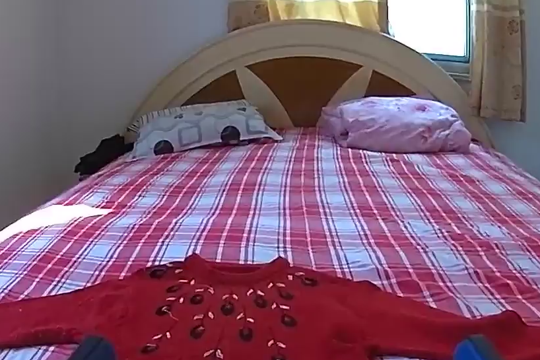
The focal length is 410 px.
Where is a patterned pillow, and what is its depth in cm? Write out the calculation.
Pixel: (230, 123)
Edge pixels: (137, 134), (263, 119)
Apparent span = √((263 − 137)² + (134 − 119)²) = 127 px
Physical span ≈ 51.8 cm
Depth = focal length × physical span / apparent span = 410 × 51.8 / 127 = 167.2 cm
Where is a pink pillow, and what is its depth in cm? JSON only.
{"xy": [402, 125], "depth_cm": 148.5}
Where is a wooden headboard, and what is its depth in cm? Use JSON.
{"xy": [292, 69], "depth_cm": 186.3}
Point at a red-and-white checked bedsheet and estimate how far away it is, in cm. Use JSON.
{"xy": [461, 233], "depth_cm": 77.8}
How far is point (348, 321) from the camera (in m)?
0.501
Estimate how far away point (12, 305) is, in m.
0.538
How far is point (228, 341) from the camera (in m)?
0.489
